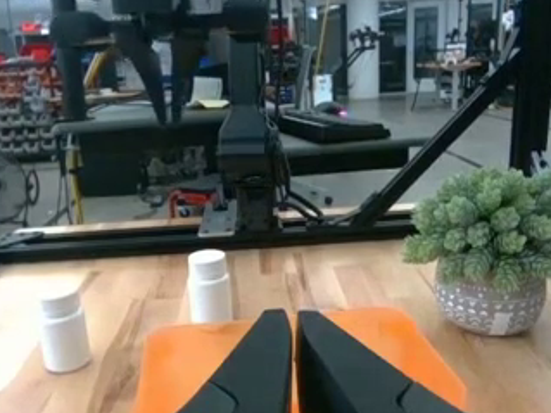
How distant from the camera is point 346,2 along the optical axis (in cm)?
380.6

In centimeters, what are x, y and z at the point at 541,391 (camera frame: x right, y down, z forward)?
(18.3, 12.8, 38.9)

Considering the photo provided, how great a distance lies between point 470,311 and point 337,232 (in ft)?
0.836

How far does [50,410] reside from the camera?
0.392m

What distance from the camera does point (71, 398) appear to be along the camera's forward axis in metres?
0.406

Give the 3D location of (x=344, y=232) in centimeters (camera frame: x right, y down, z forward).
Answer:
(8.2, 3.2, 68.5)

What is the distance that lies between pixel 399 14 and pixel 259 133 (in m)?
3.514

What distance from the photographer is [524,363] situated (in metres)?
0.419

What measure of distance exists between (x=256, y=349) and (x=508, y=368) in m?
0.384

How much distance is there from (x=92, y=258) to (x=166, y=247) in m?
0.092

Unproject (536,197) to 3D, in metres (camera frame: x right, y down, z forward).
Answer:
(0.199, -0.006, 0.442)

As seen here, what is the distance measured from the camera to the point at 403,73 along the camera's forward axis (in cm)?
399.8

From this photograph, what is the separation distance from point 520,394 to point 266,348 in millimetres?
361

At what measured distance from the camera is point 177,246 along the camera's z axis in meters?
0.680

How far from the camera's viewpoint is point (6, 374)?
438 millimetres

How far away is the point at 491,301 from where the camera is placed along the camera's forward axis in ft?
1.445

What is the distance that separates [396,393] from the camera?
0.232 feet

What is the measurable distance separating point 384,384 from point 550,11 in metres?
0.722
